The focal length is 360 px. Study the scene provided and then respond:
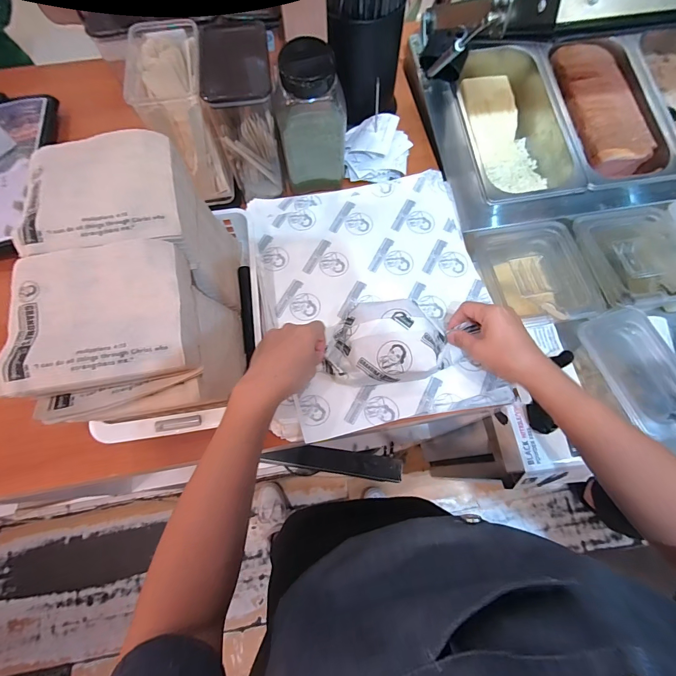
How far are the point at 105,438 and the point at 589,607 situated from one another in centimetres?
44.0

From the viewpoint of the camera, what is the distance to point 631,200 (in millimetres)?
589

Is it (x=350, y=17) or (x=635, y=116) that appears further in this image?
(x=635, y=116)

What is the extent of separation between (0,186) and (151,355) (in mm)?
507

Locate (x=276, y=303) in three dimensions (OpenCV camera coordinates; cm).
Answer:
(-8.5, -4.8, 49.3)

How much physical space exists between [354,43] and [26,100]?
57.1 cm

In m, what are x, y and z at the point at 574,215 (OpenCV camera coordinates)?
(0.388, -0.202, 0.587)

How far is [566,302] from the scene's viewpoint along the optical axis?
562mm

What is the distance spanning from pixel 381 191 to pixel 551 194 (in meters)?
0.280

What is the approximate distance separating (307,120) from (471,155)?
288 millimetres

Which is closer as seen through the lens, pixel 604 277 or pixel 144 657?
pixel 144 657

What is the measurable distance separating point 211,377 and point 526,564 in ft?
1.055

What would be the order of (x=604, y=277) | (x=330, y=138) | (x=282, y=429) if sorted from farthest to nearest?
1. (x=604, y=277)
2. (x=330, y=138)
3. (x=282, y=429)

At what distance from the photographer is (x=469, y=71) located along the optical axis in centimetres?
69.7

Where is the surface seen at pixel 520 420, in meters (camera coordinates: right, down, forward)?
(0.251, 0.113, 0.490)

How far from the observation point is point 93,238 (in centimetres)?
32.8

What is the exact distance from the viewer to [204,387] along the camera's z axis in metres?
0.366

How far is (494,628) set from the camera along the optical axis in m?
0.197

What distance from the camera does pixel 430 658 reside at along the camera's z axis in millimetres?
178

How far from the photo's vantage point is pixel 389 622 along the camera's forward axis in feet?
0.677

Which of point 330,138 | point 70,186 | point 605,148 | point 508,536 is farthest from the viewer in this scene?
point 605,148

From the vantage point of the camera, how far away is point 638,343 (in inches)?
19.90
